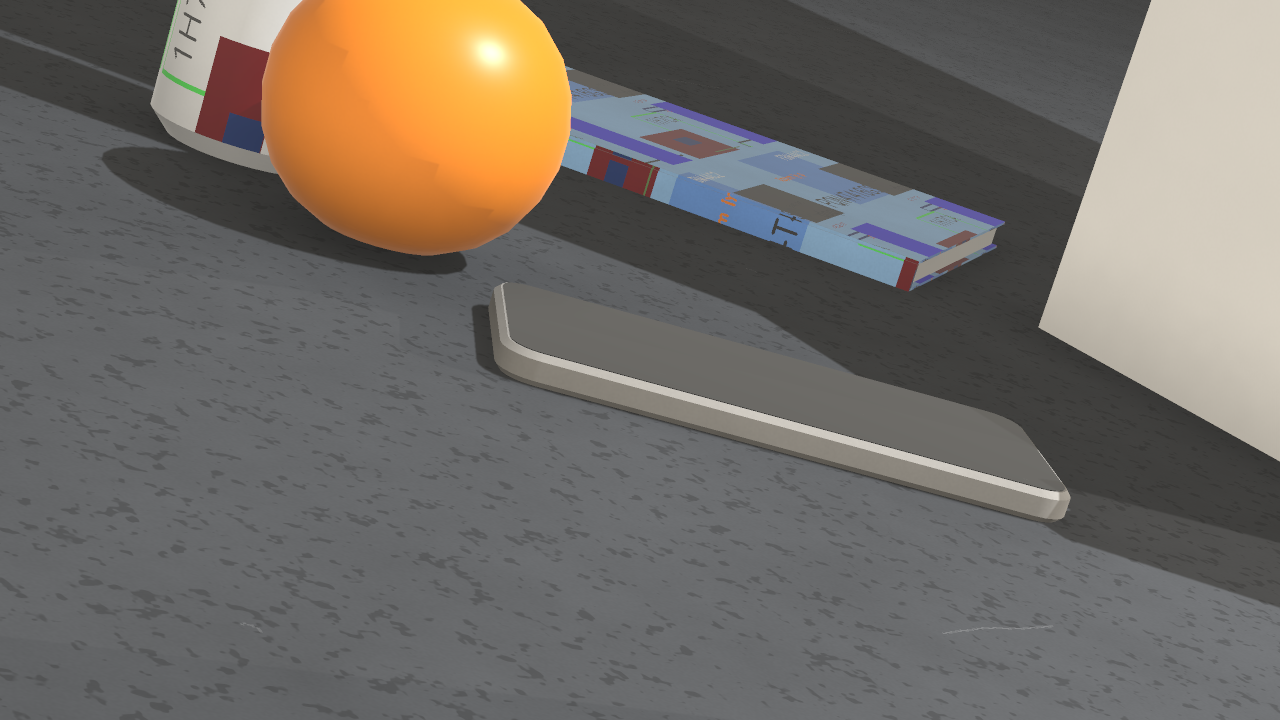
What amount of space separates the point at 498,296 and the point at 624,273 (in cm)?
11.3

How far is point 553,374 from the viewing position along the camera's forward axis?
65.8 centimetres

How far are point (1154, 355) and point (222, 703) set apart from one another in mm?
512

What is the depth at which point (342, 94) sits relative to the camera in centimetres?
71.0

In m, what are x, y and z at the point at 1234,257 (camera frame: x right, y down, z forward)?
(0.183, -0.032, 0.858)

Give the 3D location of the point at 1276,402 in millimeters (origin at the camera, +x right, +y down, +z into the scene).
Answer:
(191, 13, 838)

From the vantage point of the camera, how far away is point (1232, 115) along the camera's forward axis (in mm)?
865

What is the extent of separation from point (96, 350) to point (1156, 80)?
42.8 cm

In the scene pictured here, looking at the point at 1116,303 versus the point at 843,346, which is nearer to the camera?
the point at 843,346

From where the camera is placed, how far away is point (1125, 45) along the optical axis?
219.4 centimetres

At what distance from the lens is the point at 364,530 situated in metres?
0.522

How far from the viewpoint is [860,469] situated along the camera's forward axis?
26.39 inches

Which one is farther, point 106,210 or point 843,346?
point 843,346

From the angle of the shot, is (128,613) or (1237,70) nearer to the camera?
(128,613)

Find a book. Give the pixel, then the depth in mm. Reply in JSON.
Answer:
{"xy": [768, 187], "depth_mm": 968}

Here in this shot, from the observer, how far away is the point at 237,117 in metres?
0.788

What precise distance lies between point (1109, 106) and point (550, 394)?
109.7 centimetres

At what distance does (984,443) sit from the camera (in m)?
0.705
